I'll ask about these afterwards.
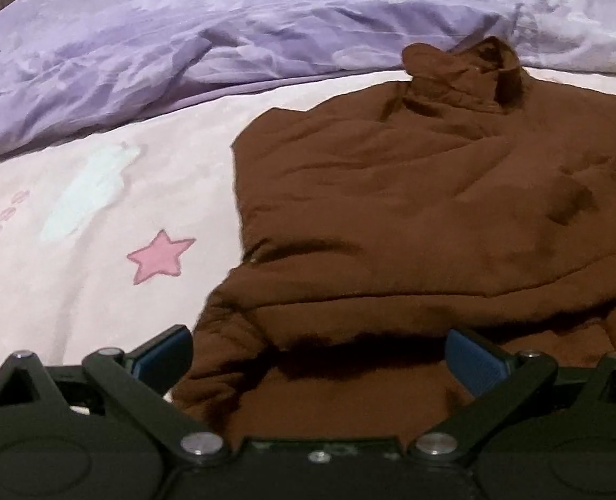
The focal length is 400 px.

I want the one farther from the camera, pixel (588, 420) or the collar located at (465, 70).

The collar located at (465, 70) is the farther one.

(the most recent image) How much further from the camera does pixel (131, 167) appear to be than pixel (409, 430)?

By about 21.2 cm.

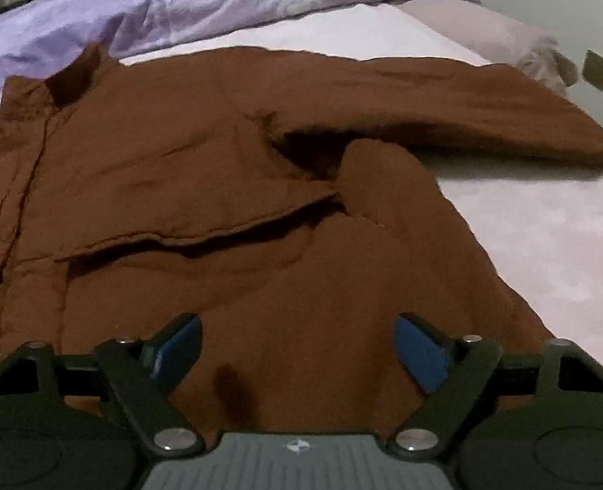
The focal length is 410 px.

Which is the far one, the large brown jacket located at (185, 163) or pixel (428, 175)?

Probably the large brown jacket located at (185, 163).

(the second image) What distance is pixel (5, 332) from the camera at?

Somewhere near 18.9 cm.

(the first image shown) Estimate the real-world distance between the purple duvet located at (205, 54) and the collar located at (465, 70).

Roughly 31.4 cm in a straight line.

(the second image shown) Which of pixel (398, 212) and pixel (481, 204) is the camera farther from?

My answer is pixel (481, 204).

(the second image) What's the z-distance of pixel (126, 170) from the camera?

Approximately 28.1 cm.

